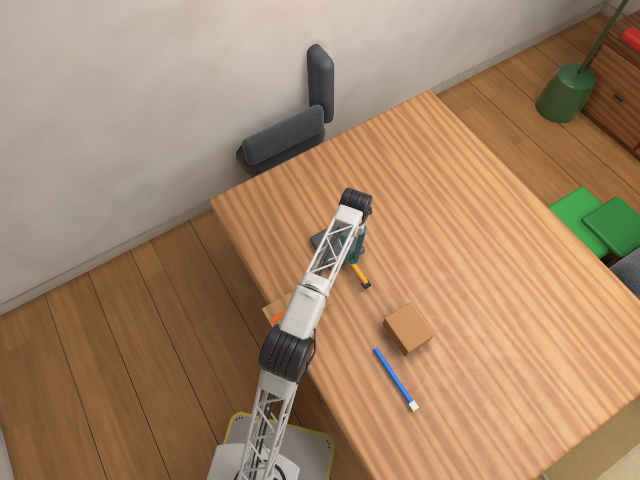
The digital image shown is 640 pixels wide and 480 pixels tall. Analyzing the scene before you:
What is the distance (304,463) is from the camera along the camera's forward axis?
1988 millimetres

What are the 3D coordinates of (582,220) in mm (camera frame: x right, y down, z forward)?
(1509, -112, 2495)

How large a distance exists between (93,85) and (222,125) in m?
0.713

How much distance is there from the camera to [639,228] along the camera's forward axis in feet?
8.038

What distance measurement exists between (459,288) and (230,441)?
4.164 ft

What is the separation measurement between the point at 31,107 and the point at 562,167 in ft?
10.262

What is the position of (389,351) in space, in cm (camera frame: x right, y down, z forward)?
(28.1, 45.0, 175.3)

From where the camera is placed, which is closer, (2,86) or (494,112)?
(2,86)

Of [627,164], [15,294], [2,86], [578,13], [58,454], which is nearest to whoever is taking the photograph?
[2,86]

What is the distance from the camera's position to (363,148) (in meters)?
2.214

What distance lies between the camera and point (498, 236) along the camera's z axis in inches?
77.71

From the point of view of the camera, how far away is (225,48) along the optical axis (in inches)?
80.09

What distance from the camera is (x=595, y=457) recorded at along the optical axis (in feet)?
7.211

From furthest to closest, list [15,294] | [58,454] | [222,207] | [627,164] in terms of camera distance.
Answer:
1. [627,164]
2. [15,294]
3. [58,454]
4. [222,207]

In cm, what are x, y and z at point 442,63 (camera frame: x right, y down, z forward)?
(87.3, -125.8, 309.3)

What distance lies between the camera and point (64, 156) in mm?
2021

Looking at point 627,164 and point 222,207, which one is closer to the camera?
point 222,207

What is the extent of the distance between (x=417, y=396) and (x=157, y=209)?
187.0 centimetres

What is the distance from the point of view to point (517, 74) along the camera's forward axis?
3.431 m

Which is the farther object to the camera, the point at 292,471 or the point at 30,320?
the point at 30,320

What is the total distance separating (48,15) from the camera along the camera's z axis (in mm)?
1538

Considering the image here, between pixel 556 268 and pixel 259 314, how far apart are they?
62.79 inches

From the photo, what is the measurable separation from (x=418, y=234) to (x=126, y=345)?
1.790 metres
